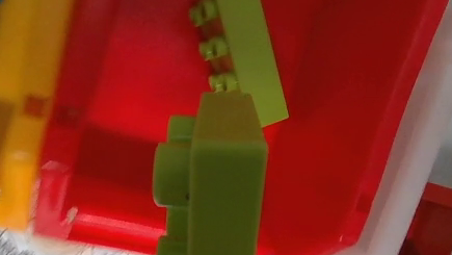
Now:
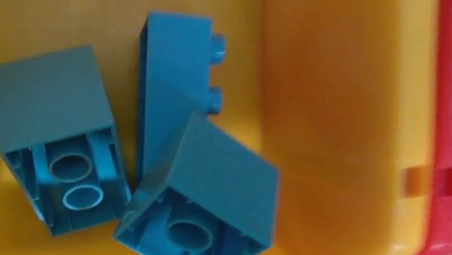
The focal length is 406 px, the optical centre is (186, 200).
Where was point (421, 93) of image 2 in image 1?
[48, 41]
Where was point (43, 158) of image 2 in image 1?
out of view
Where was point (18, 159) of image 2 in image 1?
out of view
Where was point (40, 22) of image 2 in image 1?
out of view
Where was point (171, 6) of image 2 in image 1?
out of view
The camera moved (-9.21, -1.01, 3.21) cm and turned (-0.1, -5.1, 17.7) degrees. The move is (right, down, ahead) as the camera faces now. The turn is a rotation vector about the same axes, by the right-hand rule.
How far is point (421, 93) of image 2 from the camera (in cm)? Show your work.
Same point in image 1: (48, 41)
Lens distortion: small
Without the rotation = (48, 41) rotated by (0.1, 5.1, -17.7) degrees = (46, 88)
Parallax in x = 46 - 421 = -375 px
Pixels from centre = 46 - 186 = -140 px
Depth = (focal length × move right - pixels from centre × move ahead) / parallax = (406 × (-9.21) - (-140) × 3.21) / (-375) = (-3739.26 - (-449.4)) / (-375) = -3289.86 / (-375) = 8.8 cm
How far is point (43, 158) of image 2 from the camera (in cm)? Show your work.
Same point in image 1: out of view, so can't triangulate
Estimated depth ≈ 11.9 cm
